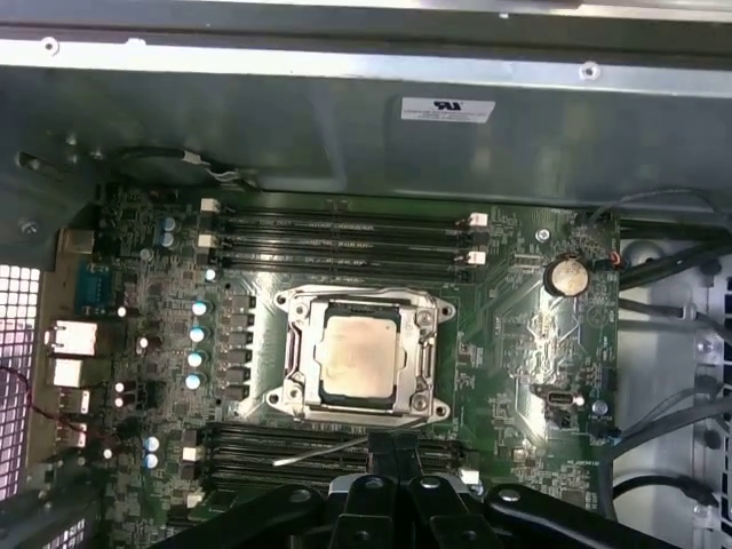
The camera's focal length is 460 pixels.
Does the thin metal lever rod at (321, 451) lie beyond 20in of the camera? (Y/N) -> N
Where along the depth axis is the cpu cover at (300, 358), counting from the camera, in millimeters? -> 252mm
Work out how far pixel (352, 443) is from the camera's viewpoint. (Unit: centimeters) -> 25.0cm
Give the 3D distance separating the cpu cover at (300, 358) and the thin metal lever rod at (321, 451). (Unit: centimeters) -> 5.3cm
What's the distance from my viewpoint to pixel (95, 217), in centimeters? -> 26.2cm
